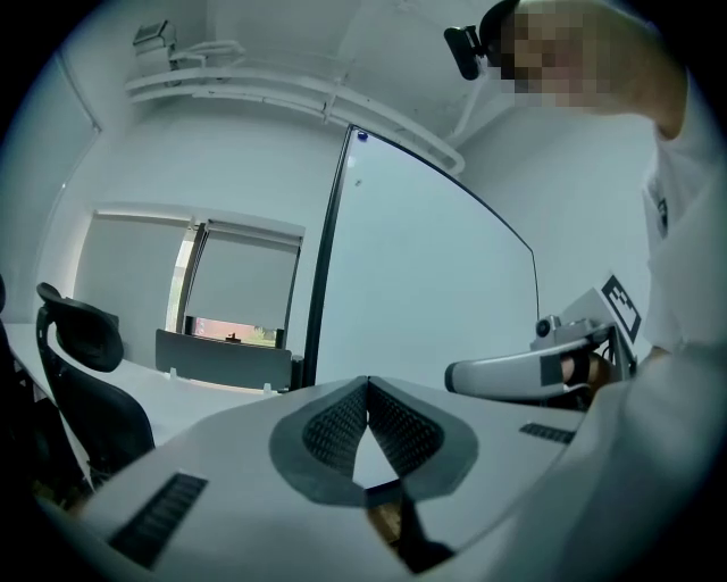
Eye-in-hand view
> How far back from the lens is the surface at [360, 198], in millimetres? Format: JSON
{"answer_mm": 319}
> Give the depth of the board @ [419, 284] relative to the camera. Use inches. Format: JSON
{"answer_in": 14.0}
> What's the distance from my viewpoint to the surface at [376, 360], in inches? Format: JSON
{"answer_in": 11.7}
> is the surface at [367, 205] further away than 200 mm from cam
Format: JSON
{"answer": true}
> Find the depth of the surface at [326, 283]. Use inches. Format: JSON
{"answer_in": 10.8}
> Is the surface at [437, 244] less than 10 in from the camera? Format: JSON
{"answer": false}
